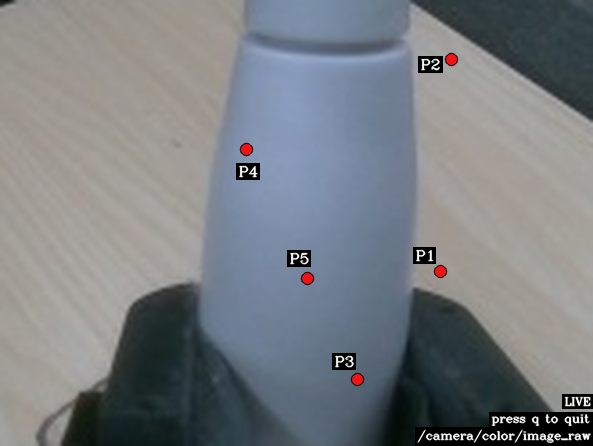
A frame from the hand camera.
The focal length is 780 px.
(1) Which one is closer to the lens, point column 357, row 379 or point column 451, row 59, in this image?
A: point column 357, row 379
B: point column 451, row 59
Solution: A: point column 357, row 379
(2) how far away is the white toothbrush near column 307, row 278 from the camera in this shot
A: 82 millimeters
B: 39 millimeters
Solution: A: 82 millimeters
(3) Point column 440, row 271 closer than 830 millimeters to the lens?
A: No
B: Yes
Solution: B: Yes
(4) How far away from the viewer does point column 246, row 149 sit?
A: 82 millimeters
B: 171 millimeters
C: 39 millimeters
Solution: A: 82 millimeters
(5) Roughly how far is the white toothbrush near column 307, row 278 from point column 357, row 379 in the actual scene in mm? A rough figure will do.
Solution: 14 millimeters
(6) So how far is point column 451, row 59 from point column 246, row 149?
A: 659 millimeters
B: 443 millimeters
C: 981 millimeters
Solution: B: 443 millimeters
